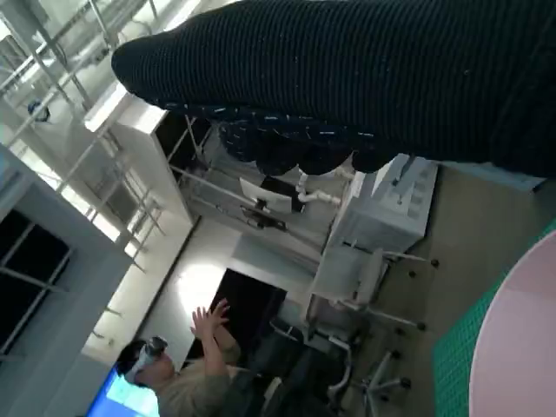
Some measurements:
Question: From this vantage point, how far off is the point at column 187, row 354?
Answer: About 362.9 cm from the camera.

